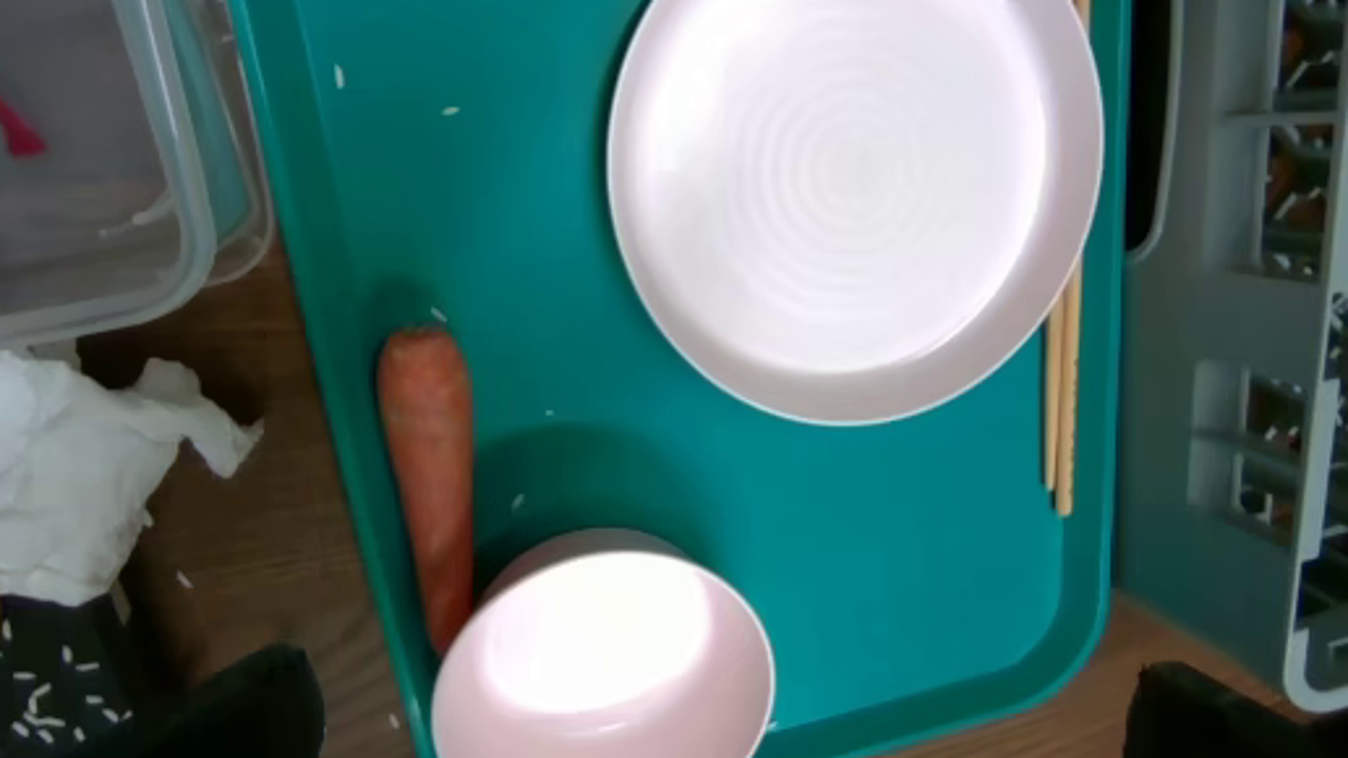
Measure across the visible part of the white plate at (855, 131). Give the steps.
True size ≈ 18.5 cm
Opposite edges: (609, 171), (1098, 171)
Apparent size = 1098 - 609 = 489 px
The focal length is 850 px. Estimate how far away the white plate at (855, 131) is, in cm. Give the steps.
Depth = focal length * true size / apparent size = 850 * 18.5 / 489 = 32.2 cm
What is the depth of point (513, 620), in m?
0.309
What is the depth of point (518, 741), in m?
0.314
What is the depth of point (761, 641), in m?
0.301
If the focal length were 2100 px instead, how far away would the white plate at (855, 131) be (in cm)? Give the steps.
Depth = focal length * true size / apparent size = 2100 * 18.5 / 489 = 79.4 cm
